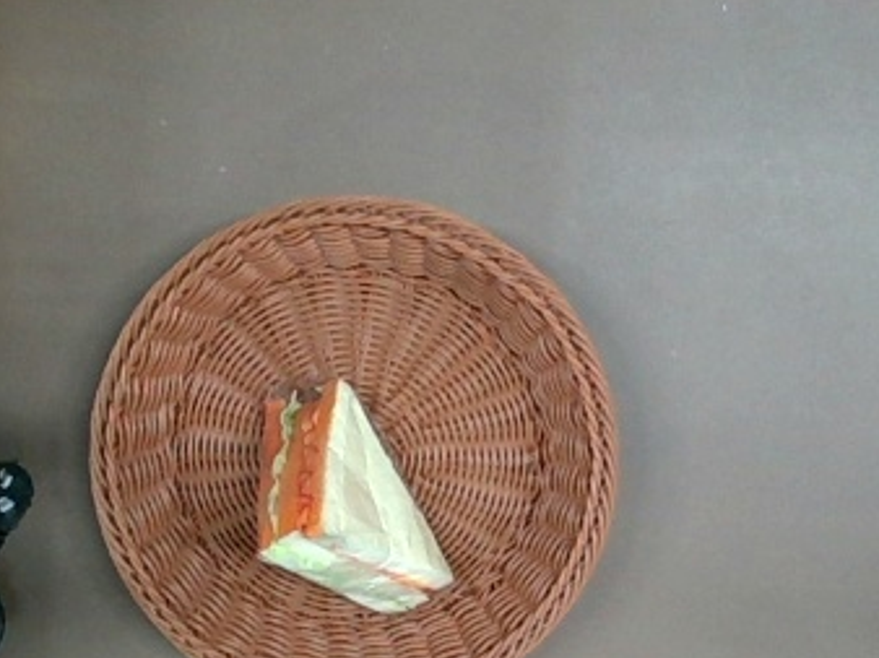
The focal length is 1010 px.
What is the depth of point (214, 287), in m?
0.56
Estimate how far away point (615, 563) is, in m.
0.63
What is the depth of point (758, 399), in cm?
61.2
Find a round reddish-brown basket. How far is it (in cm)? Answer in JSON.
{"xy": [404, 300], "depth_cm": 58.2}
